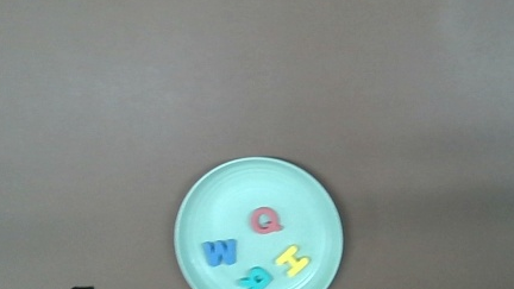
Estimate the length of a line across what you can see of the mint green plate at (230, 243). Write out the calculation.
Physical span ≈ 20.2 cm
Opposite edges: (175, 239), (342, 239)
Span in pixels = 342 − 175 = 167 px
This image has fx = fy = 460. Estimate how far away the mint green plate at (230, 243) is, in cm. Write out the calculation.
Depth = focal length × physical span / span in pixels = 460 × 20.2 / 167 = 55.6 cm
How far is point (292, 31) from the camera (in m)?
0.560
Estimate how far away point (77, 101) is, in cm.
58.2
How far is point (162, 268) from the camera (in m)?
0.588
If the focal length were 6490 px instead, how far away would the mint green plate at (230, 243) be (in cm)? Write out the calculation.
Depth = focal length × physical span / span in pixels = 6490 × 20.2 / 167 = 785.0 cm
